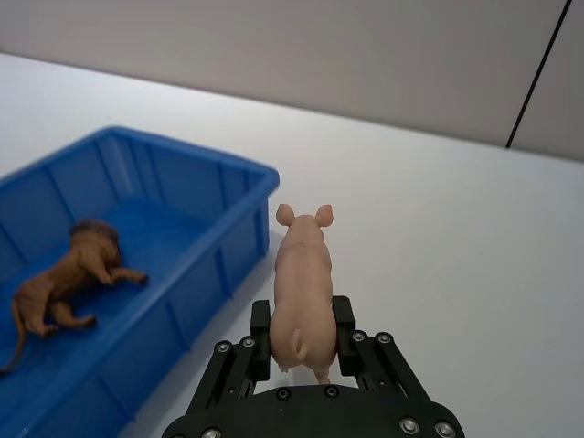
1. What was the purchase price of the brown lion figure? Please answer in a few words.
Cannot be determined from the photo.
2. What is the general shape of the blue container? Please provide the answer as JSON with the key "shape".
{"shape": "rectangular"}
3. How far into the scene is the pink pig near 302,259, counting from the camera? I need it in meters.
0.176 m
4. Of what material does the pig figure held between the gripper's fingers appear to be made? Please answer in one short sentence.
The pig figure appears to be made of plastic or rubber.
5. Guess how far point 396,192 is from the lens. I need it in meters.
0.364 m
